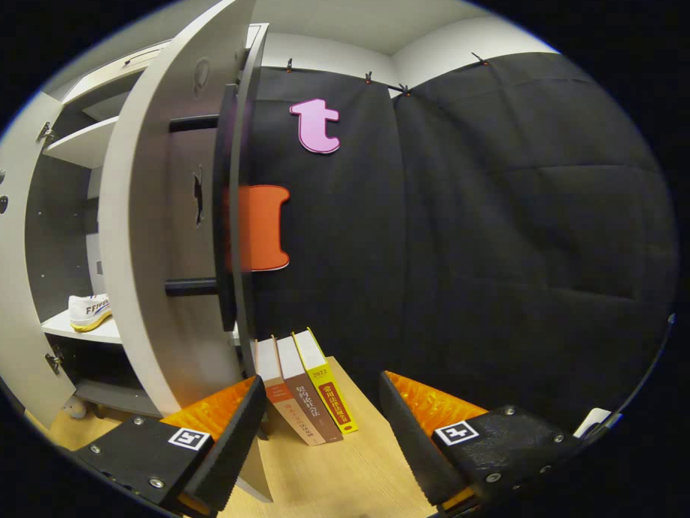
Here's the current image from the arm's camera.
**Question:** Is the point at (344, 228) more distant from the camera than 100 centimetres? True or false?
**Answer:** false

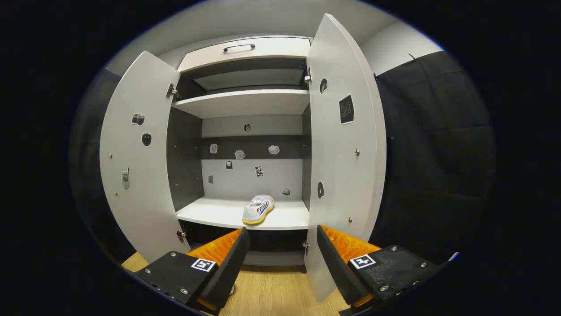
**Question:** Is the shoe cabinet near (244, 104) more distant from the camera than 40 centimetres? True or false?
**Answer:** true

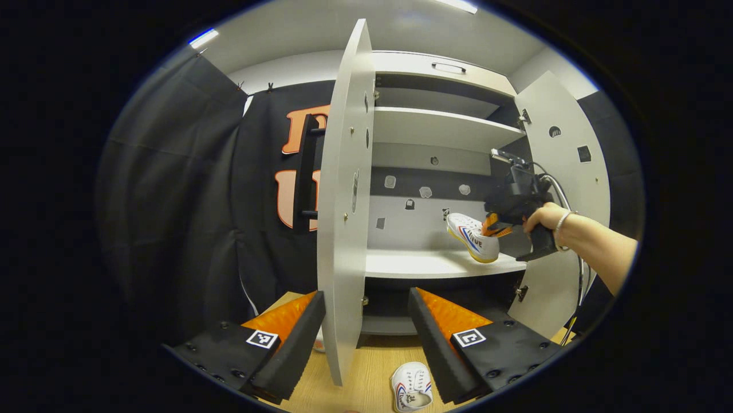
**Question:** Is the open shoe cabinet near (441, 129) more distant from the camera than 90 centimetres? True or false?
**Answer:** false

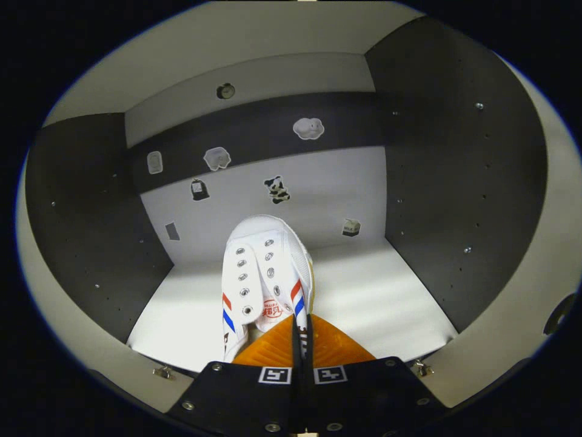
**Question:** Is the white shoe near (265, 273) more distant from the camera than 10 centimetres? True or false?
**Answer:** true

